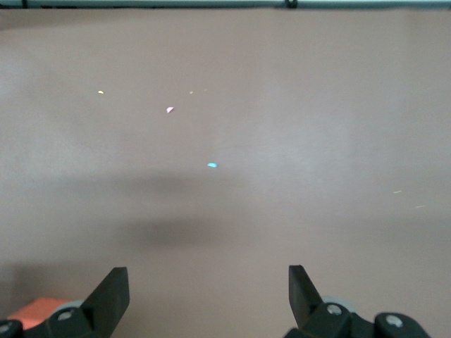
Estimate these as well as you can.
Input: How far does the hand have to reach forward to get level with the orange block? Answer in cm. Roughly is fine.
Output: 20 cm
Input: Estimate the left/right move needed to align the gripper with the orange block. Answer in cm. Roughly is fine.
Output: Left: 26 cm
